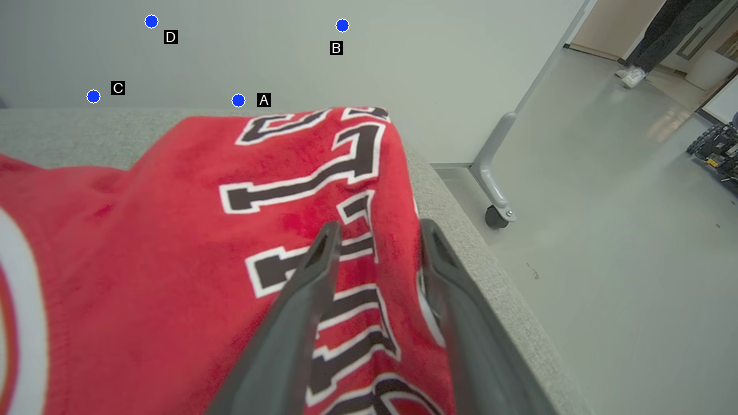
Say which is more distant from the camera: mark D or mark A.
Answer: Mark A.
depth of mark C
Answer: 40.4 centimetres.
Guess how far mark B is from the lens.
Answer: 44.7 centimetres.
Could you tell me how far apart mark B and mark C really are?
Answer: 38.7 centimetres.
